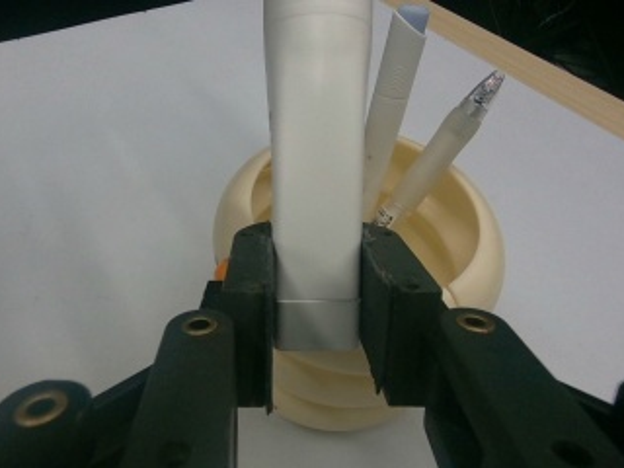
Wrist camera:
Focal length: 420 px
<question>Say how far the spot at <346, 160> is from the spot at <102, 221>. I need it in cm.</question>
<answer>21.2</answer>
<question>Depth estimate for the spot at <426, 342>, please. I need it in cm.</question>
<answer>7.7</answer>
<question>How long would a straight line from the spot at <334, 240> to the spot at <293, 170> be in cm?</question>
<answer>1.7</answer>
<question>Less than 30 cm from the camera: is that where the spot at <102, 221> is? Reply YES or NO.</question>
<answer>YES</answer>
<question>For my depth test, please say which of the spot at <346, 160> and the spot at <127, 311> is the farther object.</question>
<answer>spot at <127, 311></answer>
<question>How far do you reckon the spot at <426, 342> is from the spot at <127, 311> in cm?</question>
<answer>18.2</answer>
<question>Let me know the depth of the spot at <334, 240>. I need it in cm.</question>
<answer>9.1</answer>
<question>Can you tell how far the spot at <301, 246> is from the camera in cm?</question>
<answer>9.3</answer>
